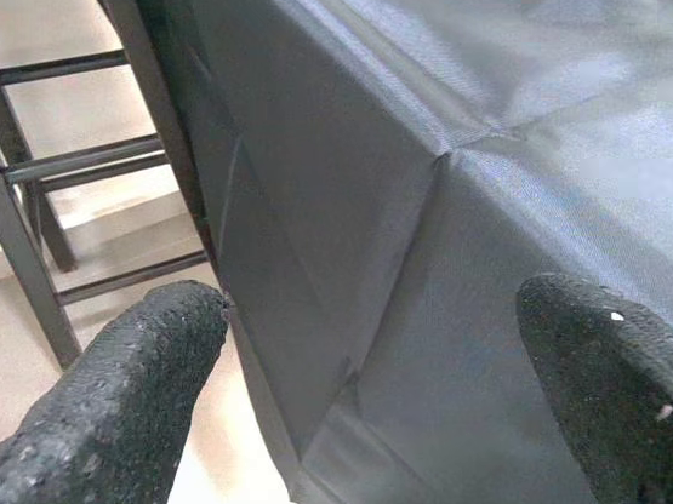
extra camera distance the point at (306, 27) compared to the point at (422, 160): 4.9 cm.
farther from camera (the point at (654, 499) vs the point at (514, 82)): The point at (514, 82).
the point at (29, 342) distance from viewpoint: 82.8 cm.
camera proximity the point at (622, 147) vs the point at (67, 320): The point at (622, 147).
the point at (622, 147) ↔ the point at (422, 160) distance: 6.4 cm.
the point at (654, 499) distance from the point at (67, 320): 79.2 cm.
